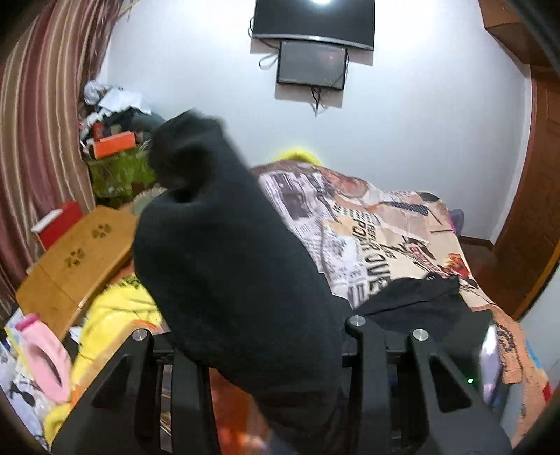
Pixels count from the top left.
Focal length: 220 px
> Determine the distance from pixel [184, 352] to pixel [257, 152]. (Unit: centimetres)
Straight line: 141.6 centimetres.
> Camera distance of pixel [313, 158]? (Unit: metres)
Roughly 1.332 metres.
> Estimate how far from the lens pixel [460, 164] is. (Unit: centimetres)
Its depth is about 116.2 centimetres.
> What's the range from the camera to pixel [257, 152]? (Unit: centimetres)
136.6 centimetres or so.
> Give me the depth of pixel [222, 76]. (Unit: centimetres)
Roughly 110.9 centimetres.
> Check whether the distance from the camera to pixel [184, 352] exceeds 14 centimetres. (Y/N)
N
